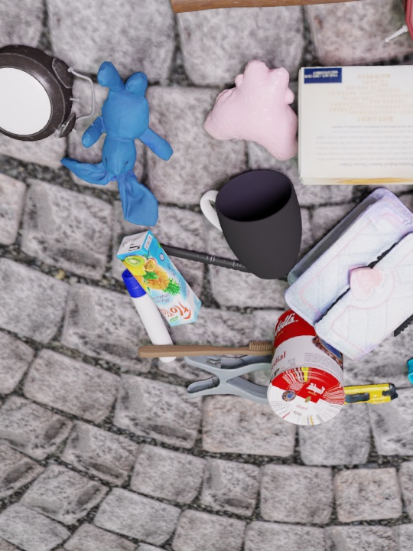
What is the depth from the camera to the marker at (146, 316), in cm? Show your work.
Opposite edges: (127, 269), (171, 361)
Actual size parallel to the image plane: about 12.5 cm
Size in pixels = sqrt((171 - 127)^2 + (361 - 269)^2) = 102 px
Focal length: about 700 px
Distance from the camera = focal length * actual size / size in pixels = 700 * 12.5 / 102 = 85.8 cm
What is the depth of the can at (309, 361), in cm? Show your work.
Opposite edges: (292, 310), (292, 423)
Actual size parallel to the image plane: about 13.3 cm
Size in pixels = 423 - 310 = 113 px
Distance from the camera = focal length * actual size / size in pixels = 700 * 13.3 / 113 = 82.4 cm
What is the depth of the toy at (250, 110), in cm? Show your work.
Opposite edges: (279, 67), (279, 160)
Actual size parallel to the image plane: about 9.0 cm
Size in pixels = 160 - 67 = 93 px
Distance from the camera = focal length * actual size / size in pixels = 700 * 9.0 / 93 = 67.7 cm
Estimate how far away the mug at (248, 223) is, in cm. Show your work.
Opposite edges: (261, 168), (261, 278)
Actual size parallel to the image plane: about 11.7 cm
Size in pixels = 278 - 168 = 110 px
Distance from the camera = focal length * actual size / size in pixels = 700 * 11.7 / 110 = 74.5 cm
